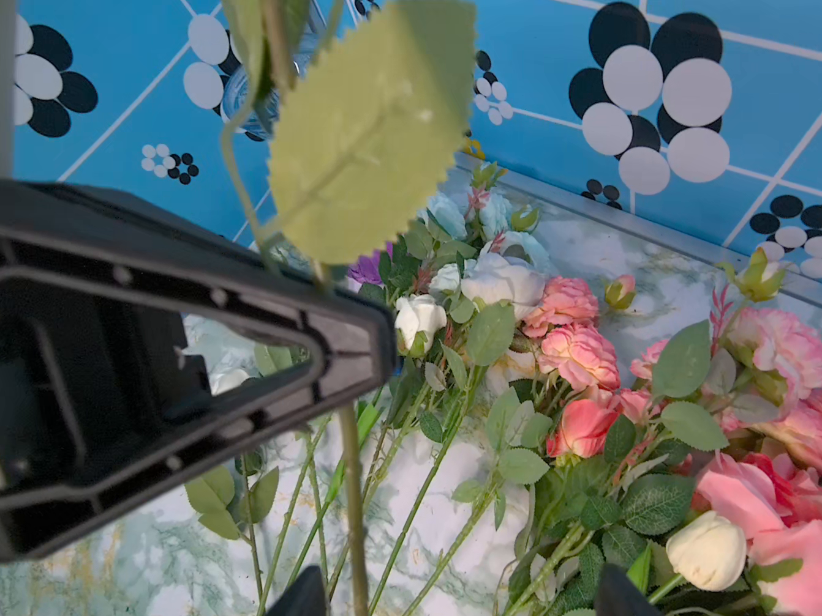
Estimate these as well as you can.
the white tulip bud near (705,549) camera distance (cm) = 24.6
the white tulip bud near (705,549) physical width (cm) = 4.3
